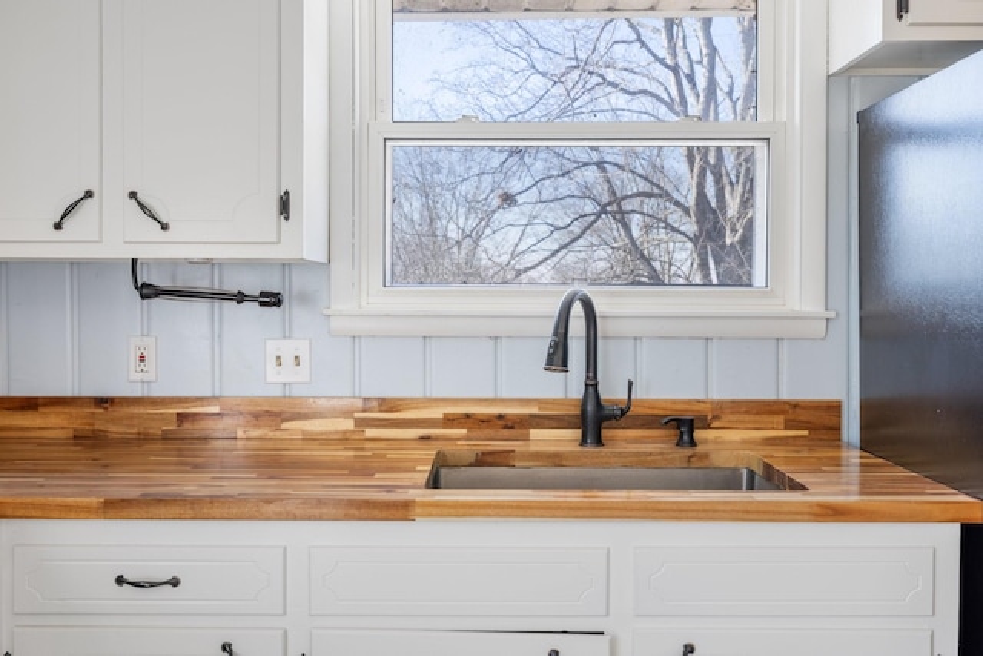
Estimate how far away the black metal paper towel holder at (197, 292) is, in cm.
206.4
